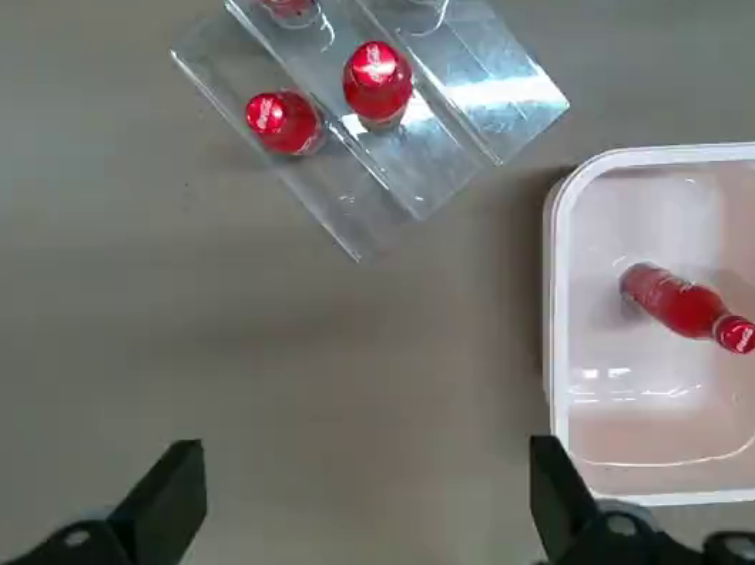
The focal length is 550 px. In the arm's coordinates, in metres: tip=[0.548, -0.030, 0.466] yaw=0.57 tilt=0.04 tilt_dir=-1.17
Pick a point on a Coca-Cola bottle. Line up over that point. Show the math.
Coca-Cola bottle: pixel (690, 309)
Spot straight below the gripper: (398, 232)
Error right in the image ~ 0.262 m
Error up in the image ~ -0.056 m
Image right, in the arm's axes = (cos(yaw), sin(yaw)) = (cos(0.57), sin(0.57)) = (0.842, 0.540)
Image up, in the arm's axes = (-sin(yaw), cos(yaw)) = (-0.540, 0.842)
Move = error right * image right + error up * image up = 0.262 * (0.842, 0.540) + (-0.056) * (-0.540, 0.842) = (0.251, 0.094) m
New position = tip + move = (0.548, -0.030) + (0.251, 0.094) = (0.799, 0.064) m
Distance to move = sqrt(0.251**2 + 0.094**2) = 0.268 m
Lined up before the move (within 0.02 m)? 0.268 >= 0.02, so no
